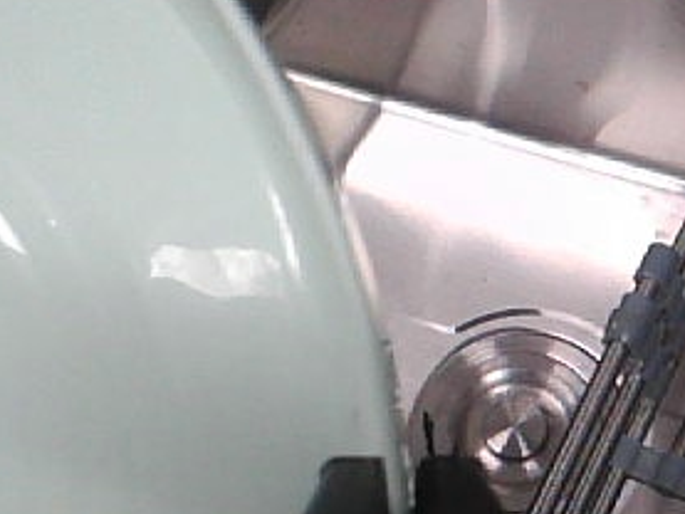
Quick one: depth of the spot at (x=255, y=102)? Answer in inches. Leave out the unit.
5.8

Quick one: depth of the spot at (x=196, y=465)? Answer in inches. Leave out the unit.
6.0

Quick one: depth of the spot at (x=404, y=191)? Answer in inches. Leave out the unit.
28.0

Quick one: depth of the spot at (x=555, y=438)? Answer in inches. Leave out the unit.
24.0

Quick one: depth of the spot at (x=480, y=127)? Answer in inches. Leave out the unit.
28.0

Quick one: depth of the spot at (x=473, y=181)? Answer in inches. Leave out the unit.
27.5

